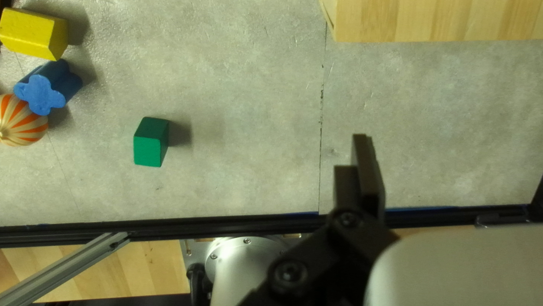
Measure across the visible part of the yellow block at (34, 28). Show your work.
Actual size ≈ 3.8 cm
Opposite edges: (28, 54), (38, 13)
Size in the image = √((38 - 28)² + (54 - 13)²) = 42 px
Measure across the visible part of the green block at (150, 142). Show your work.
Actual size ≈ 5.3 cm
Opposite edges: (148, 166), (153, 118)
Size in the image = √((153 - 148)² + (166 - 118)²) = 48 px
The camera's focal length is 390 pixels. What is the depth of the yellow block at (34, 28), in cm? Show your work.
Distance from the camera = focal length × actual size / size in the image = 390 × 3.8 / 42 = 35.3 cm
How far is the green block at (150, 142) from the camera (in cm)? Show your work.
Distance from the camera = focal length × actual size / size in the image = 390 × 5.3 / 48 = 43.1 cm
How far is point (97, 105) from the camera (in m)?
0.420
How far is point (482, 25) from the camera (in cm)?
24.0
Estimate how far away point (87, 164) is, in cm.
45.9
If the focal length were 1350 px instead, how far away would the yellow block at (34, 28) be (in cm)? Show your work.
Distance from the camera = focal length × actual size / size in the image = 1350 × 3.8 / 42 = 122.1 cm
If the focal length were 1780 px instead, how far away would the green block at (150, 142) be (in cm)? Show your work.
Distance from the camera = focal length × actual size / size in the image = 1780 × 5.3 / 48 = 196.5 cm
